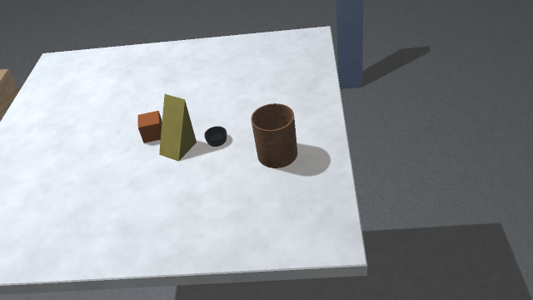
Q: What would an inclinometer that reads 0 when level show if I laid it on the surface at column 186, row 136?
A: approximately 90 deg
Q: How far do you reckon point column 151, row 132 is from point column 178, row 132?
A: approximately 83mm
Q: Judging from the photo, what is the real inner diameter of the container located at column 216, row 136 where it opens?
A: approximately 40mm
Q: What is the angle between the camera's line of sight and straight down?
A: approximately 48 deg
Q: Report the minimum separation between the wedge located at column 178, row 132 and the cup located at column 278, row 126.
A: approximately 135mm
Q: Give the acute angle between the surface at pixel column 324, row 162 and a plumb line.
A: approximately 90 deg
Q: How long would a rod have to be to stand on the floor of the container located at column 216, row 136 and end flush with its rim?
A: approximately 14mm
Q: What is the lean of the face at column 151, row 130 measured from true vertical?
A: approximately 0 deg
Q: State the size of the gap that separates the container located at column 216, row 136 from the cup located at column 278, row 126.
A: approximately 74mm
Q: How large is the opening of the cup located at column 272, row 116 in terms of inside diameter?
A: approximately 74mm
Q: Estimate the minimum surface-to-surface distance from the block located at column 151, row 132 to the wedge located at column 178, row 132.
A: approximately 20mm
